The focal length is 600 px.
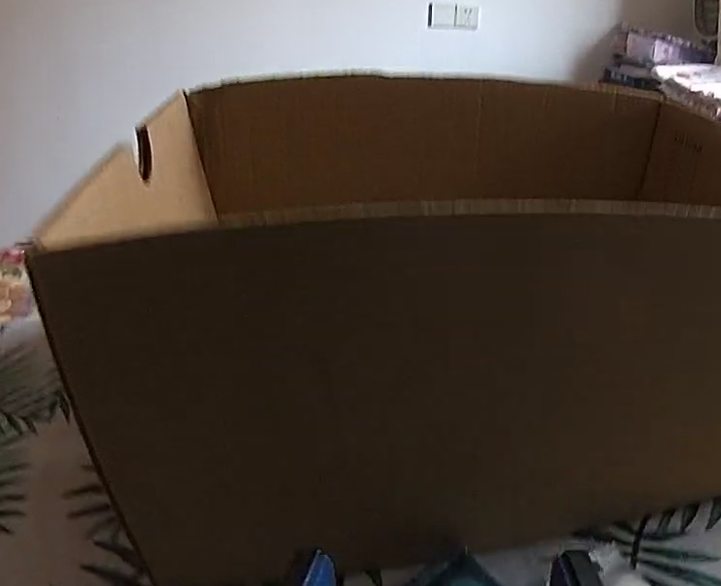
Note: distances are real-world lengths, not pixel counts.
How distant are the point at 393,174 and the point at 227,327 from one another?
9.50 inches

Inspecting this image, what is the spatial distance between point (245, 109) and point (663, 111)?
257 mm

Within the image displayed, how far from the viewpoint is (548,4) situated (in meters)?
1.858

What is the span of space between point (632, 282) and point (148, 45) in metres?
1.901

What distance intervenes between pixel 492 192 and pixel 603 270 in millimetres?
238

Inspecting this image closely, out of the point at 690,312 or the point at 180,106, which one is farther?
the point at 180,106

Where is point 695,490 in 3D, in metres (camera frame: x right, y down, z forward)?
(0.123, 0.069, 0.185)

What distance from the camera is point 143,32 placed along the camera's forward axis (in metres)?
1.666

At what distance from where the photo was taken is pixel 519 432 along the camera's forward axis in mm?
152

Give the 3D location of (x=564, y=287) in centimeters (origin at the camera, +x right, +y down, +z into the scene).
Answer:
(4.6, -0.2, 13.0)

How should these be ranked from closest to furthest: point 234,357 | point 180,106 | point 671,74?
point 234,357 < point 180,106 < point 671,74

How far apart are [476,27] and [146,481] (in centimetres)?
202.3

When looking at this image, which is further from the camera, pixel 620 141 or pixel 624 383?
pixel 620 141

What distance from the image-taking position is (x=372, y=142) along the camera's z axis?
337 mm

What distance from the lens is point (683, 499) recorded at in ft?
0.613

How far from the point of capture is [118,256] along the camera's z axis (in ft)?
0.368

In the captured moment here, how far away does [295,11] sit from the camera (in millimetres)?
1744

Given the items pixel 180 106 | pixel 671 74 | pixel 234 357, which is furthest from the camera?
pixel 671 74

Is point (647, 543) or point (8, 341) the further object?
point (8, 341)

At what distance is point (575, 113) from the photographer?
342 millimetres

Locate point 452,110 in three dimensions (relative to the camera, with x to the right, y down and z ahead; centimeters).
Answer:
(5.0, -10.8, 33.4)

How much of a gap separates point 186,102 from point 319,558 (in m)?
0.269

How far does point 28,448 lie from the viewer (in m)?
0.235
